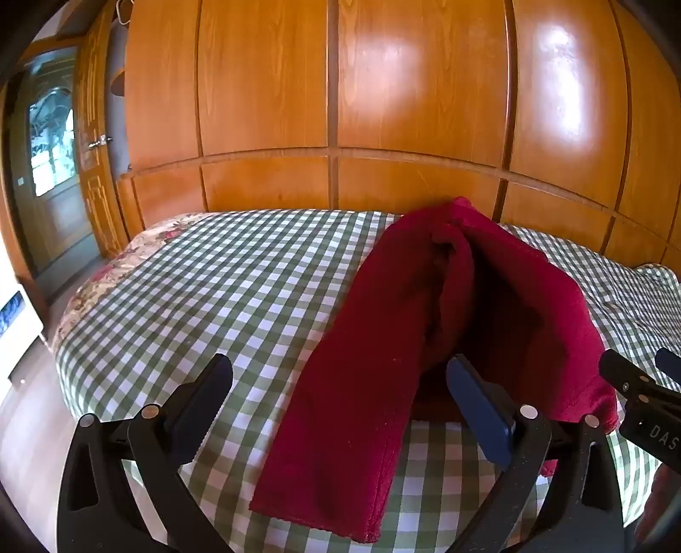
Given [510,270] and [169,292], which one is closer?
[510,270]

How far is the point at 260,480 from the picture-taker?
138 mm

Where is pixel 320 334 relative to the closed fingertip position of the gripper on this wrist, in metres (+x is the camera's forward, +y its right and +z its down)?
(0.145, -0.023, 0.021)

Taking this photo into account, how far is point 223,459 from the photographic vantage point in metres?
0.15

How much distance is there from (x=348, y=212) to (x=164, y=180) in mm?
648

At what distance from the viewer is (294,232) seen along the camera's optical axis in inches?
19.28

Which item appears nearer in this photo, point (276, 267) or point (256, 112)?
point (276, 267)

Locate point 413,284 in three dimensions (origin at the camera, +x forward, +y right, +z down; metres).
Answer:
(0.308, 0.086, 0.004)

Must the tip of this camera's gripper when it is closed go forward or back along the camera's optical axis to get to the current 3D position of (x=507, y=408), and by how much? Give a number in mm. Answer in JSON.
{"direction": "back", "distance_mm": 65}

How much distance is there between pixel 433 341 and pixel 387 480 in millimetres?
113

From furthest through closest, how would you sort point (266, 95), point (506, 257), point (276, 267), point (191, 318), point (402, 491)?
point (266, 95) → point (276, 267) → point (191, 318) → point (506, 257) → point (402, 491)

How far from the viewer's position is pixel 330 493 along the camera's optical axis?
0.12 metres

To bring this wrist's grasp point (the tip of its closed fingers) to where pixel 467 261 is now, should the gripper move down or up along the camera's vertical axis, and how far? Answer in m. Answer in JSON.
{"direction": "up", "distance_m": 0.055}

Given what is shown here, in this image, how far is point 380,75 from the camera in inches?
16.82

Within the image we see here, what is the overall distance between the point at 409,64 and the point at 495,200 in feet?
1.19

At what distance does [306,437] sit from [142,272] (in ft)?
1.36

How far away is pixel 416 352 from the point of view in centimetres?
18.4

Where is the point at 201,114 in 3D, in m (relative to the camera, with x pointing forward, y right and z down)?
(0.542, -0.397, -0.471)

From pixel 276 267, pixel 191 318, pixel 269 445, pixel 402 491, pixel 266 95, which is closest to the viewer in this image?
pixel 402 491

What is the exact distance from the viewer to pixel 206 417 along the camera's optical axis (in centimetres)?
7.8

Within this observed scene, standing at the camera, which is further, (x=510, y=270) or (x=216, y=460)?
(x=510, y=270)

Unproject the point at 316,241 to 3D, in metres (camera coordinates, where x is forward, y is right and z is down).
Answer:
(0.454, -0.045, -0.070)

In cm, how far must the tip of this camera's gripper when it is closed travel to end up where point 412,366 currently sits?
7.0

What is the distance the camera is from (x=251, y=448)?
0.541 feet

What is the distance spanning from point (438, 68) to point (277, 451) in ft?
2.19

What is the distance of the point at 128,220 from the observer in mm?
807

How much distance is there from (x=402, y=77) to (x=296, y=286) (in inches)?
19.15
